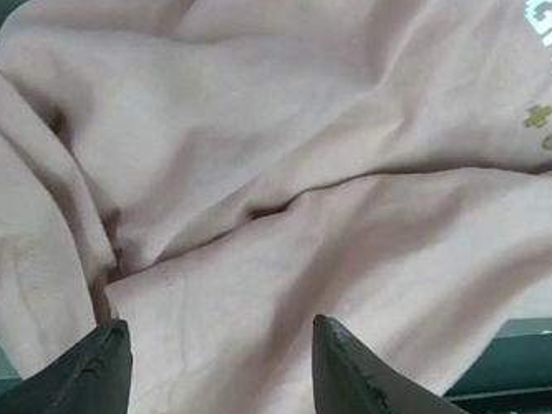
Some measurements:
Input: Would you say point [101, 348] sits under 8 cm away from the camera?
1: No
2: Yes
Output: 1
Input: Would you say point [529, 171] sits under 40 cm away from the camera?
1: No
2: Yes
Output: 2
Input: Would you say point [368, 219] sits under 10 cm away from the camera?
1: No
2: Yes
Output: 1
Input: Would you say point [463, 121] sits under 10 cm away from the camera?
1: Yes
2: No
Output: 2
Input: Would you say point [385, 305] sits under 33 cm away from the camera?
1: No
2: Yes
Output: 2
Input: Would you say point [435, 318] sits under 40 cm away from the camera?
1: No
2: Yes
Output: 2
Input: What's the depth to point [100, 40]?
1: 3.8 cm
2: 8.2 cm
3: 17.8 cm
Output: 3
